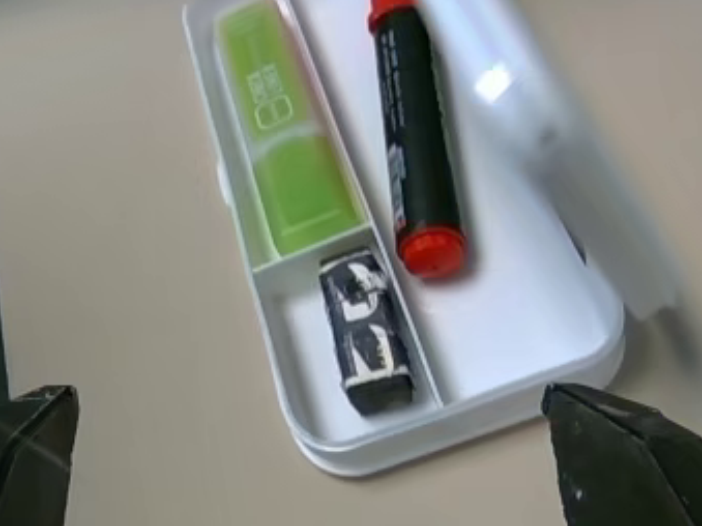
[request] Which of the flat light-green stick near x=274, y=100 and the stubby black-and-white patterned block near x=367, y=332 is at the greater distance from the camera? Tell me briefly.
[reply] The flat light-green stick is further away.
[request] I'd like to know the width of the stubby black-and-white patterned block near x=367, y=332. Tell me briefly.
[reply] Close to 18 millimetres.
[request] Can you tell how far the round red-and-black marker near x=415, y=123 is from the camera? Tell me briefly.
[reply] Approximately 234 millimetres.
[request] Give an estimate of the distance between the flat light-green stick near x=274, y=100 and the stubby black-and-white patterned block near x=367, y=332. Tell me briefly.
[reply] 97 millimetres or so.
